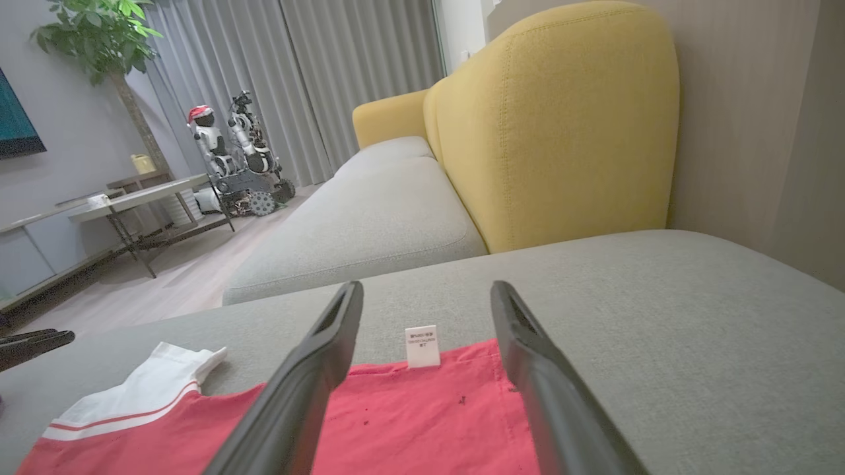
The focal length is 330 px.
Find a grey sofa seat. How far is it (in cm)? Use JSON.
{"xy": [696, 330], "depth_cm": 26.1}
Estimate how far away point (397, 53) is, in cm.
319.6
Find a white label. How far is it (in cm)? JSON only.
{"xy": [420, 337], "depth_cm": 29.2}
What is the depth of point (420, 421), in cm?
23.2
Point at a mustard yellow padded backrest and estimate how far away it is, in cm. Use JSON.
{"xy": [552, 111], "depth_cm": 48.3}
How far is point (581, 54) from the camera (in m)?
0.46
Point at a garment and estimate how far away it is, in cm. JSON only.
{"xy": [432, 419], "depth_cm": 23.1}
